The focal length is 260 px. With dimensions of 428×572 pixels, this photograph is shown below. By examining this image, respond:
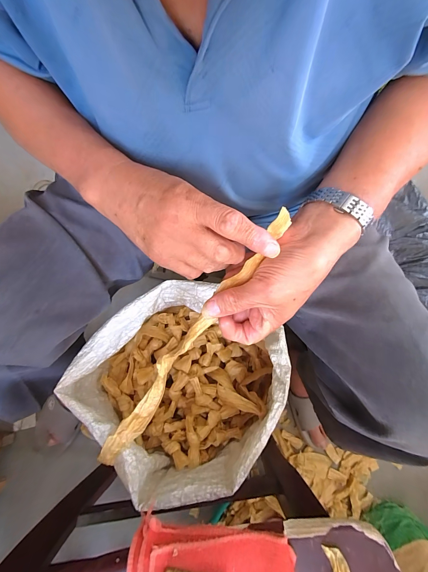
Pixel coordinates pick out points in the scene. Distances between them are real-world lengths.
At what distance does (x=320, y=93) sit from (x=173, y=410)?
479 mm

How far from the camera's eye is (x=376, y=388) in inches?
10.92

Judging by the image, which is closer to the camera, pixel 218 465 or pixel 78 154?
pixel 78 154

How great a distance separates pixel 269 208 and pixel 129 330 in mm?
279

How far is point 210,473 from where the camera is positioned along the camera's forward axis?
0.389 m

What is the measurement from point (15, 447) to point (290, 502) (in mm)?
677

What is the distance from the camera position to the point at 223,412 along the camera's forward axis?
1.491 feet

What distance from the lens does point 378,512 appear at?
0.633 metres

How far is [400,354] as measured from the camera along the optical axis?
0.269m

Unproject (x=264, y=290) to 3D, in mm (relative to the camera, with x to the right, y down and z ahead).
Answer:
(43, 4, 221)

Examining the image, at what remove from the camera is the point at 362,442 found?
0.429 m

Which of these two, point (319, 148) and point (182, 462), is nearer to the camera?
point (319, 148)

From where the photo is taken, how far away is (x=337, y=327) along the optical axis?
323 millimetres

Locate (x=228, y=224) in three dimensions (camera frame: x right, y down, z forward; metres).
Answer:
(0.011, -0.047, 0.202)

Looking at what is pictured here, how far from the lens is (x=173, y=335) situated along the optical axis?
1.666 ft

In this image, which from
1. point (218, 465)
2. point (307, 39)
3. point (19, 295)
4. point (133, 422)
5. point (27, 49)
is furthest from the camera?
point (218, 465)

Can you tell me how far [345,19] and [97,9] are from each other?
15.4 cm

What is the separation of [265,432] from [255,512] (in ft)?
1.219

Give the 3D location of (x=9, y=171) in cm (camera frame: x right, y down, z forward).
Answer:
(-71.0, -39.8, 91.4)

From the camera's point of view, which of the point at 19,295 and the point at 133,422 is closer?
the point at 19,295

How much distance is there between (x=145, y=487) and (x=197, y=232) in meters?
0.382

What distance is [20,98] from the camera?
0.860 ft

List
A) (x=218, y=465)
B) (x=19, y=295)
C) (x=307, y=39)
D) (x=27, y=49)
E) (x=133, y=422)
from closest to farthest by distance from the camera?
(x=307, y=39)
(x=27, y=49)
(x=19, y=295)
(x=133, y=422)
(x=218, y=465)
